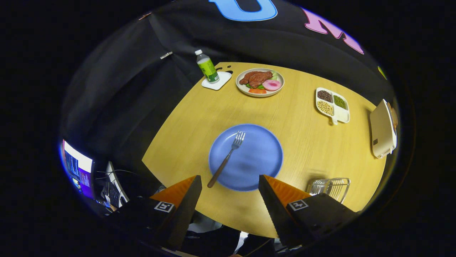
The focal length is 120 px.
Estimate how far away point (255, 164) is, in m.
0.293
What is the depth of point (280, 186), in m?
0.103
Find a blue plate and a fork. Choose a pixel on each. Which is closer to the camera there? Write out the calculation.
Blue plate: at (262, 167), depth ≈ 28.4 cm
Fork: at (228, 155), depth ≈ 31.7 cm
Compare the depths: 28.4 < 31.7
Closer: blue plate
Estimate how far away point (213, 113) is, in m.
0.422
